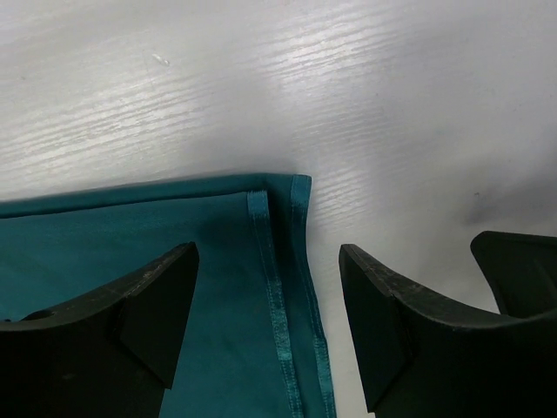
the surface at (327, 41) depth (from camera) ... 6 in
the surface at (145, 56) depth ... 6 in
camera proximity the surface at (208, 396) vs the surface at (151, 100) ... the surface at (151, 100)
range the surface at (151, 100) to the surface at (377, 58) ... 4 in
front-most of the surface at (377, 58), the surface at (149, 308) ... the surface at (149, 308)
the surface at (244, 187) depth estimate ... 7 in
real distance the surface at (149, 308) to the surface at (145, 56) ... 5 in
